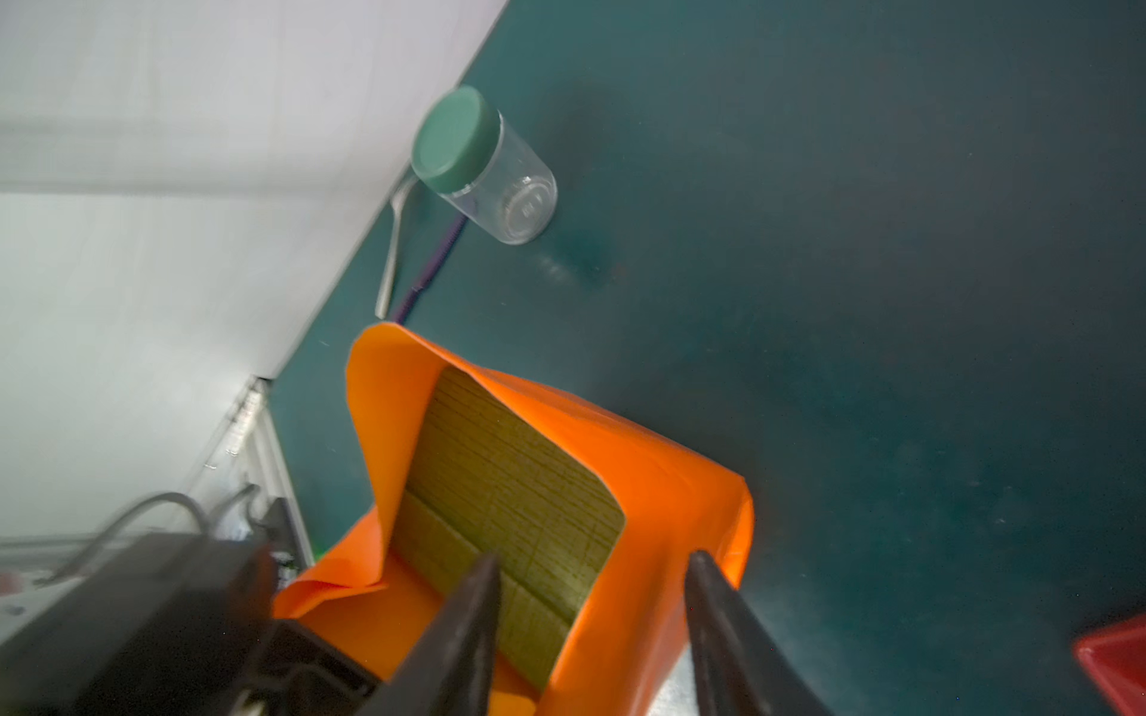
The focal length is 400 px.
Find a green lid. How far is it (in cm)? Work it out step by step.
Pixel: (455, 145)
Endpoints: (426, 185), (484, 99)
Apparent span = sqrt((484 - 426)^2 + (185 - 99)^2) = 104 px
Real span: about 7.9 cm
Depth = focal length * real span / apparent span = 400 * 7.9 / 104 = 30.4 cm
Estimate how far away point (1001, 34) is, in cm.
25.6
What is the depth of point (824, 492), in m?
0.234
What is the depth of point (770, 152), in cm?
31.1
